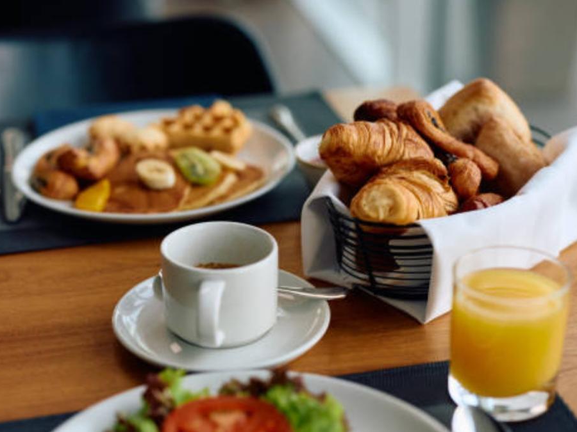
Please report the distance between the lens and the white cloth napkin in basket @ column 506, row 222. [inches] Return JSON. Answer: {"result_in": 39.2}
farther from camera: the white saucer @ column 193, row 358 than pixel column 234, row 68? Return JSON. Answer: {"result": false}
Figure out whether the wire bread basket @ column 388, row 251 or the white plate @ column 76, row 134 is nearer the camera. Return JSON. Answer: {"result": "wire bread basket"}
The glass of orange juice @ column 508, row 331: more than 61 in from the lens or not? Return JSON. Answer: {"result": false}
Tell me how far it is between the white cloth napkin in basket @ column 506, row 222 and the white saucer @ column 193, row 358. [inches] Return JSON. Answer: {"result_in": 9.9}
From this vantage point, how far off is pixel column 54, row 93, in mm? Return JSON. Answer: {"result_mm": 1702}
